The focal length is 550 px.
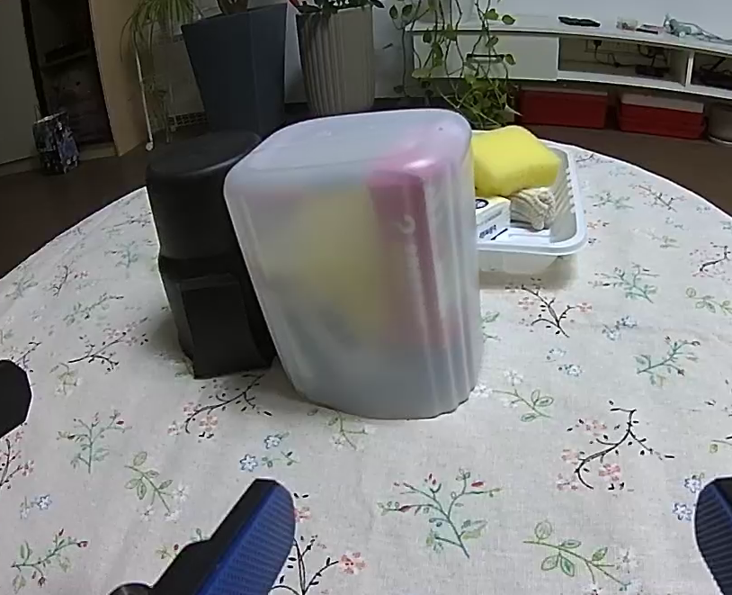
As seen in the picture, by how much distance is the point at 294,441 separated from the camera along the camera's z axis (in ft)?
0.84

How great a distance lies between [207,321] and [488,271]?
0.18m

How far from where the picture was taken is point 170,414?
11.10 inches

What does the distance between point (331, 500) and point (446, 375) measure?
0.08 m

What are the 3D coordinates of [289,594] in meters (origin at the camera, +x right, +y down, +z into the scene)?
(-0.035, 0.112, 0.190)

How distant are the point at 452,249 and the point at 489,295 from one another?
0.12 m

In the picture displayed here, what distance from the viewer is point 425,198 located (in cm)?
20.4

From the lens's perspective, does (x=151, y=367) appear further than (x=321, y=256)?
Yes

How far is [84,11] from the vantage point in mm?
2011

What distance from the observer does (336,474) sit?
23.7 centimetres

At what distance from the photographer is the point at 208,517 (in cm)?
22.5

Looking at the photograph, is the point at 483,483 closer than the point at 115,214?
Yes

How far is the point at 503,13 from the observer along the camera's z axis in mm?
1843

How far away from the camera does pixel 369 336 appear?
0.779 feet

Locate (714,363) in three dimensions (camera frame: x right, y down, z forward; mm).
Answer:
(187, 34, 254)

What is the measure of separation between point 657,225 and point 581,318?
14.7cm

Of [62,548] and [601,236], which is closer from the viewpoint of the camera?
[62,548]

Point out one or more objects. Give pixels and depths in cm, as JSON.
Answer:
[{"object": "frosted translucent bin", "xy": [366, 259], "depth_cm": 21.9}, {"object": "yellow sponge", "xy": [514, 160], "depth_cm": 38.1}, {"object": "white tray", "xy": [537, 246], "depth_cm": 31.5}, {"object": "black cylindrical container", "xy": [200, 241], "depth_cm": 27.4}, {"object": "TV console", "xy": [672, 70], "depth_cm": 167.3}]
